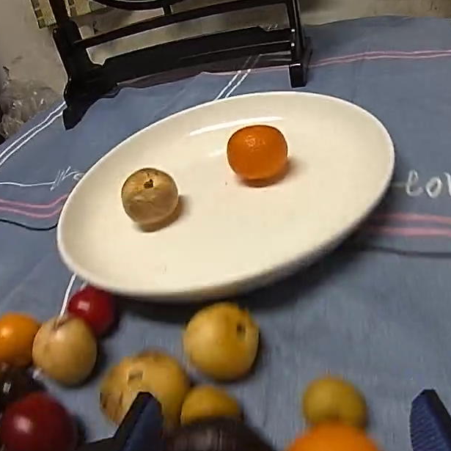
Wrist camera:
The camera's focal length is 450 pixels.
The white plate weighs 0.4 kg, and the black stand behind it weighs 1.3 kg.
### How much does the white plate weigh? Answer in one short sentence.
The white plate weighs 0.4 kg.

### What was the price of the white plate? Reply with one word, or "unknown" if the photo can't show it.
Unknown

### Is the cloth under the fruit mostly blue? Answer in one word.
Yes

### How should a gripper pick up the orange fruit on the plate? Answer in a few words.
Gently, without squeezing hard.

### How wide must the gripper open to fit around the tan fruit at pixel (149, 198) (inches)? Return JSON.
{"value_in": 1.7}

